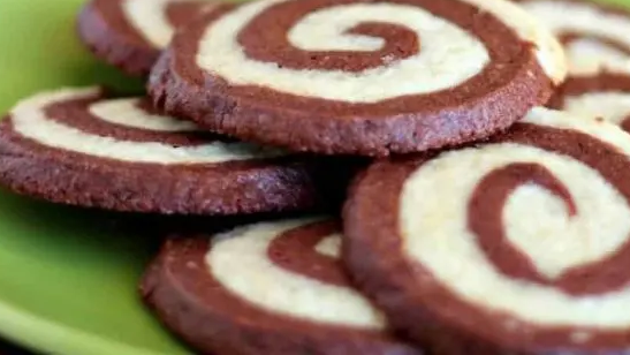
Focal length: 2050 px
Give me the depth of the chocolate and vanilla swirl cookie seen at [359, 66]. Around 344 millimetres
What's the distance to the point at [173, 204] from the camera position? Around 328 millimetres
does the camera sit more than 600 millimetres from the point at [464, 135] Nope
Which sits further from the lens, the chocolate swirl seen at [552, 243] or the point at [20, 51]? The point at [20, 51]
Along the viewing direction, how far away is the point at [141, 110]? Around 357 millimetres
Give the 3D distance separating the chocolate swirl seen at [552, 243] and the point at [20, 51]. Around 120 millimetres
